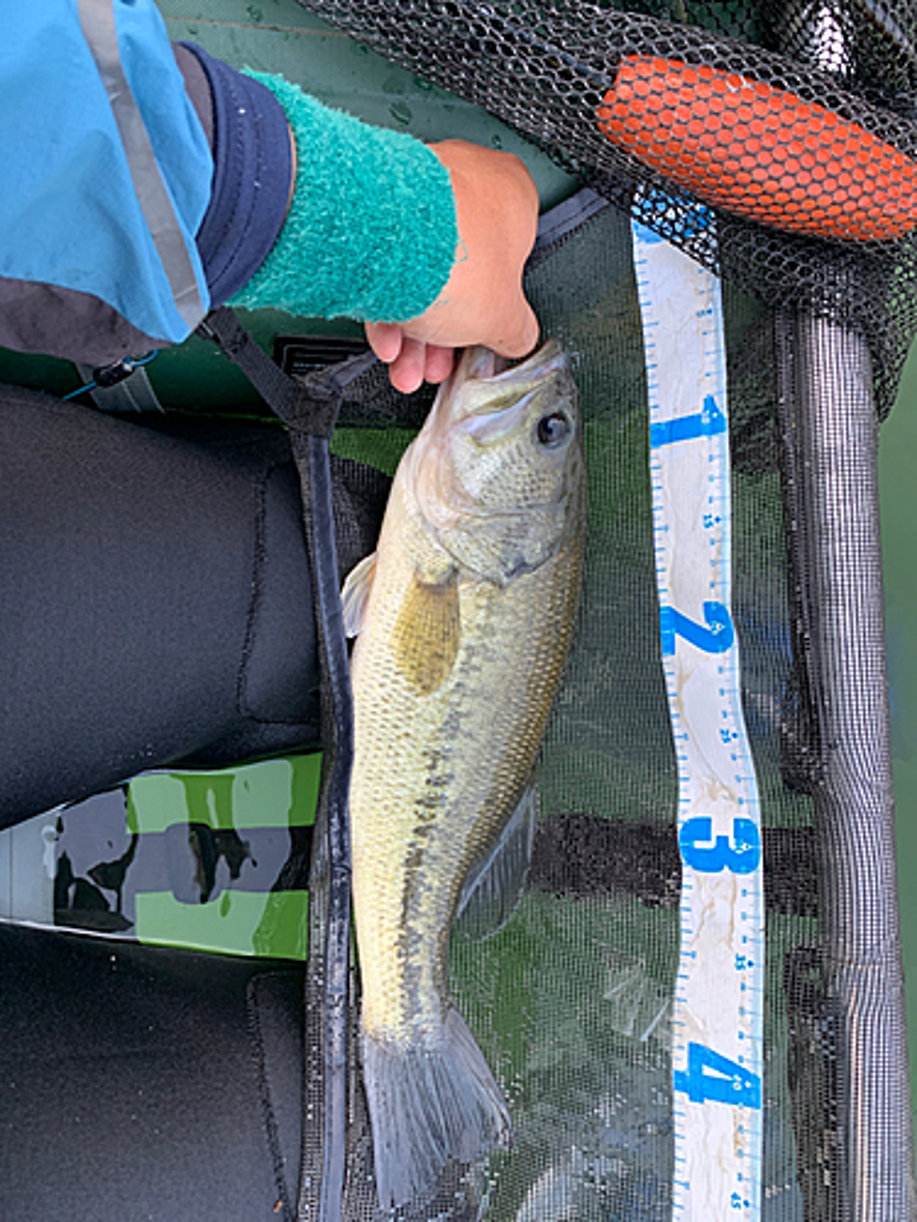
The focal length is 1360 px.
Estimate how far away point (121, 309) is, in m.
0.459
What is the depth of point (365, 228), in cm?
52.7
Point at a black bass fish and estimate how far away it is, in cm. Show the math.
Pixel: (456, 731)
Edges: (397, 1201), (492, 358)
Size in the image = √((492 - 397)² + (1201 - 358)²) = 848 px
Real size ≈ 42.1 cm
Distance = focal length × real size / size in the image = 1360 × 42.1 / 848 = 67.5 cm
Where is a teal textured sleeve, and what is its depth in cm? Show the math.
Pixel: (355, 221)
Edges: (338, 111), (368, 318)
Size in the image = √((368 - 338)² + (318 - 111)²) = 209 px
Real size ≈ 8.2 cm
Distance = focal length × real size / size in the image = 1360 × 8.2 / 209 = 53.4 cm
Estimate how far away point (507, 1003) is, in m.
0.701
